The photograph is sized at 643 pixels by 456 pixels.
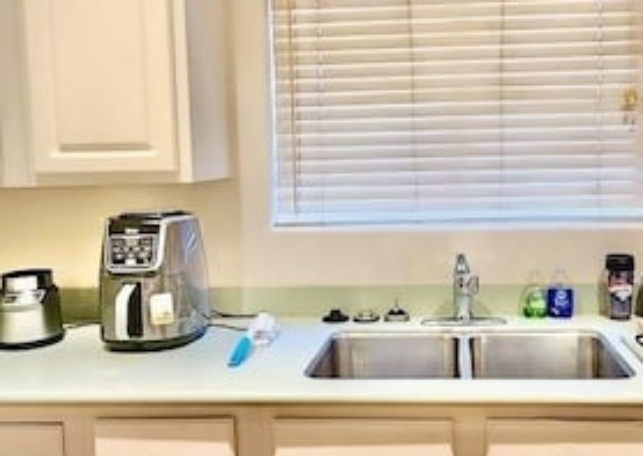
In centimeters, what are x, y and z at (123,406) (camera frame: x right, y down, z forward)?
(-42, 38, 155)

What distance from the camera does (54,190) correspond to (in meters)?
2.12

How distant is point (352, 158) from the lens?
2.00 meters

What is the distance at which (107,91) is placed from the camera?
171 cm

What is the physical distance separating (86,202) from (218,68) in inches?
23.7

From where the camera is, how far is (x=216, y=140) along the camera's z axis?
1.88 metres

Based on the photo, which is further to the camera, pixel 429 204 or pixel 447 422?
pixel 429 204

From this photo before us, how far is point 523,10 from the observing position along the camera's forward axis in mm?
1802

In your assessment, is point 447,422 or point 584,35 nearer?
point 447,422

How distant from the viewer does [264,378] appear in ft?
5.09

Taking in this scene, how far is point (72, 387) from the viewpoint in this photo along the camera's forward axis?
5.17ft

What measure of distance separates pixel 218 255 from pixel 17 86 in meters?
0.72

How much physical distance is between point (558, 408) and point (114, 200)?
1.42m

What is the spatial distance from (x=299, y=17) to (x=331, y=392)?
112cm

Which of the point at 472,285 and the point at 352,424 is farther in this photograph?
the point at 472,285

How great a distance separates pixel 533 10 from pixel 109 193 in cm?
139

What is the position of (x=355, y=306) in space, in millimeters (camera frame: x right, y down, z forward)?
(115, 230, 1999)

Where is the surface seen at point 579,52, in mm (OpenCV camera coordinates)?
(770, -524, 1795)

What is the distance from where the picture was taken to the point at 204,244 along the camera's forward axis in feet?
6.75

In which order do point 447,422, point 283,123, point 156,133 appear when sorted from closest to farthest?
point 447,422, point 156,133, point 283,123

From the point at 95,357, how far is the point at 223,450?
472 mm

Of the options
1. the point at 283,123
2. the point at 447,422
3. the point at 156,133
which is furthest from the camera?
the point at 283,123

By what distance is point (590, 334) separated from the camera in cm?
172
